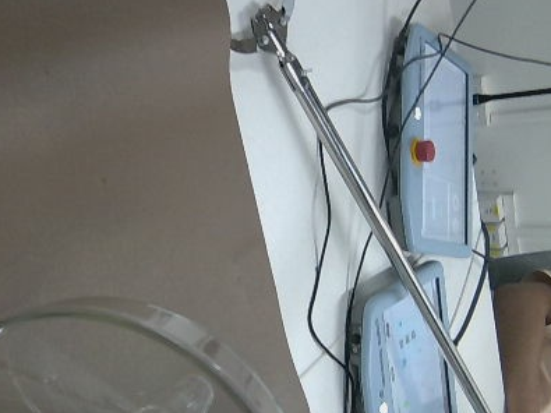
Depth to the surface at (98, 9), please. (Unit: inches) Around 12.8 inches
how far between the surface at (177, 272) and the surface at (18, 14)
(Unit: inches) Around 6.3 inches
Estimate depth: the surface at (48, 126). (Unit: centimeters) Around 30.2 centimeters
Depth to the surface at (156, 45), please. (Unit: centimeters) Around 35.8 centimeters
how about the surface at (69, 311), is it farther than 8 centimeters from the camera Yep
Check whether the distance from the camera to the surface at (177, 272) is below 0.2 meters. Nope
